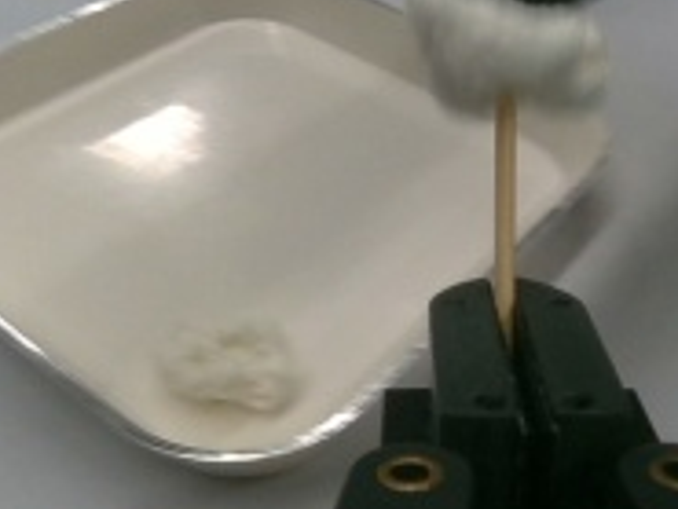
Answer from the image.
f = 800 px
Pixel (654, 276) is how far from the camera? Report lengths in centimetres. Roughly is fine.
19

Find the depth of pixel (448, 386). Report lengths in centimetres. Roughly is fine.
8

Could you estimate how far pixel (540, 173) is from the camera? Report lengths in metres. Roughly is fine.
0.22

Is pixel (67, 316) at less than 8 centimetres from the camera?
nope

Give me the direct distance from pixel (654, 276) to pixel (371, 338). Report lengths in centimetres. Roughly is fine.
7

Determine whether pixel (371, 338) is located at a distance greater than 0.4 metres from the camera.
nope

